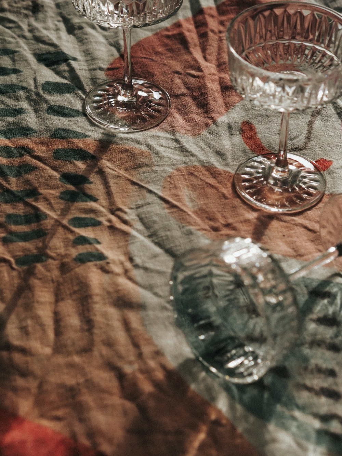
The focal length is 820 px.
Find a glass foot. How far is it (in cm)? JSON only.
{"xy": [288, 188], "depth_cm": 61.6}
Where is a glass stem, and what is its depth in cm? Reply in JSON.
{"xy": [128, 69], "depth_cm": 68.1}
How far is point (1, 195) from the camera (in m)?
0.601
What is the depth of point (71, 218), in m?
0.588
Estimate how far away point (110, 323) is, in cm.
53.1
